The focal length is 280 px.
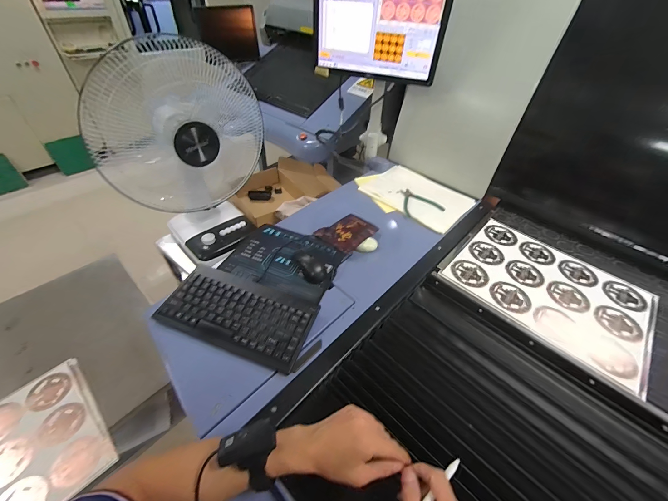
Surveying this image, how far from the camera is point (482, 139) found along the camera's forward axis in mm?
909

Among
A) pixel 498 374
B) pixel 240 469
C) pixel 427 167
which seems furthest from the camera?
pixel 427 167

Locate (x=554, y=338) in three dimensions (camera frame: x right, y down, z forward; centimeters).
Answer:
(45.9, 18.3, 58.9)

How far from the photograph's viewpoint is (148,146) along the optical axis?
31.92 inches

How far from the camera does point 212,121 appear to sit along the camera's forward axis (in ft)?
2.932

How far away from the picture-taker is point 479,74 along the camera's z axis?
866 mm

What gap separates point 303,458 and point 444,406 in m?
0.282

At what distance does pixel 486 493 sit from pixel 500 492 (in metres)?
0.027

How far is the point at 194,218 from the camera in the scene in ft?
3.557

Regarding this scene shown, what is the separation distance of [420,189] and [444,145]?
18.1cm

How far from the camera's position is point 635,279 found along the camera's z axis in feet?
2.377

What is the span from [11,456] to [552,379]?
3.713ft

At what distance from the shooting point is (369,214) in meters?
0.862

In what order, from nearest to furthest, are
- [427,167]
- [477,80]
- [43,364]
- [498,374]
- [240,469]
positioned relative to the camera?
[240,469] < [498,374] < [43,364] < [477,80] < [427,167]

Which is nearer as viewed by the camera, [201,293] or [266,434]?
[266,434]

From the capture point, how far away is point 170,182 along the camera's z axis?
871 mm

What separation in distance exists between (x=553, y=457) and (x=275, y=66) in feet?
8.209

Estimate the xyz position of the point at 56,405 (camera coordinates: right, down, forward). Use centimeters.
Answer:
(-67.1, 37.5, 68.5)

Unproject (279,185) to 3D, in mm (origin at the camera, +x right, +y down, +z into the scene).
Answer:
(-272, -322, 1408)

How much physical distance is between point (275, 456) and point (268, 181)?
126.6cm

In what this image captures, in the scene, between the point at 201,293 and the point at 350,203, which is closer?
the point at 201,293

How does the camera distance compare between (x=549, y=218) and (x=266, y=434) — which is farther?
(x=549, y=218)

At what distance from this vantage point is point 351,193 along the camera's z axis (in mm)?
908
